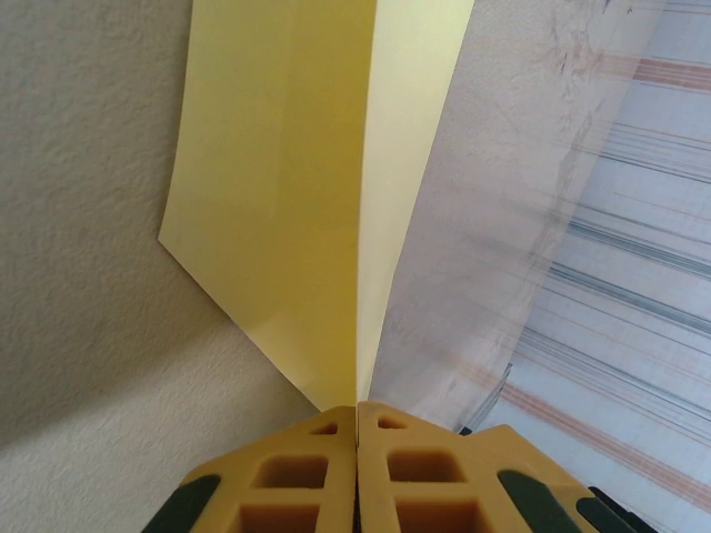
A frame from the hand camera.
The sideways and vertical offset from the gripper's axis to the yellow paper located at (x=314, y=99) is 0.7 cm to the left and 6.5 cm up.
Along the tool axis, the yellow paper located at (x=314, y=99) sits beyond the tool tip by 0.8 cm.
